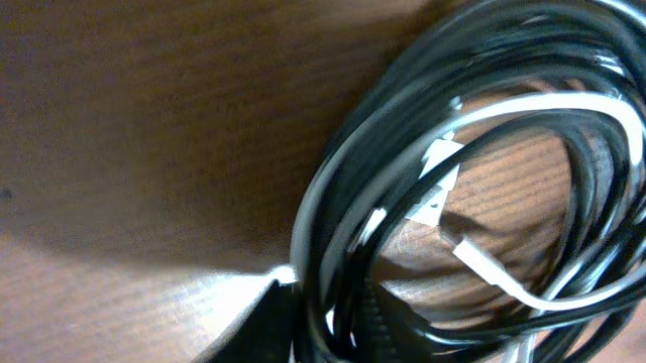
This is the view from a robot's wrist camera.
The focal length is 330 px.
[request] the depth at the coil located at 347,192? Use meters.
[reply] 0.094m.
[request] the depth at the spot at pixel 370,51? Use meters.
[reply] 0.087m.
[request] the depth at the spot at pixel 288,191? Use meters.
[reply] 0.096m.
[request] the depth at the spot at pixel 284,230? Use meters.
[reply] 0.100m.
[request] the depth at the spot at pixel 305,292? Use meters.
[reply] 0.099m.
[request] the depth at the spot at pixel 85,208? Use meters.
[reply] 0.083m.
